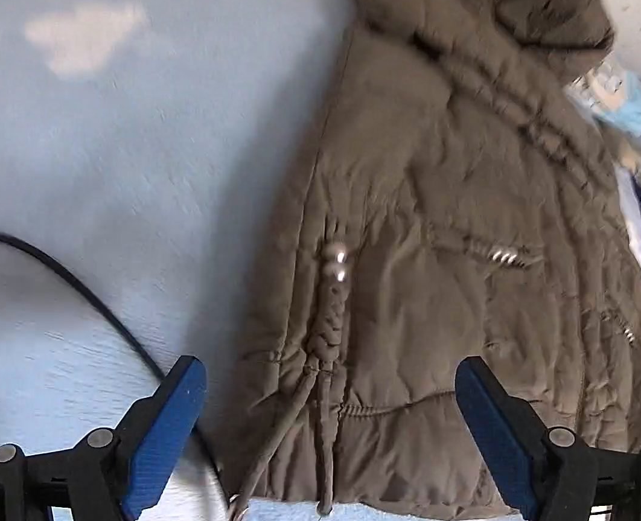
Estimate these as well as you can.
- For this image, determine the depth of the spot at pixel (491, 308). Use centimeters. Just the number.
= 20.7
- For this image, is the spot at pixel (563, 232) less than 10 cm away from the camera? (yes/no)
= No
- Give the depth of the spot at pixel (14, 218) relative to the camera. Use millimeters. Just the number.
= 139
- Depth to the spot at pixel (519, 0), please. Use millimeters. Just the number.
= 380
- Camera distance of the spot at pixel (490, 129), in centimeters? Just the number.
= 29.2
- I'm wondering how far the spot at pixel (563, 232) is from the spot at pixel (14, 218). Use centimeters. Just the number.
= 42.0
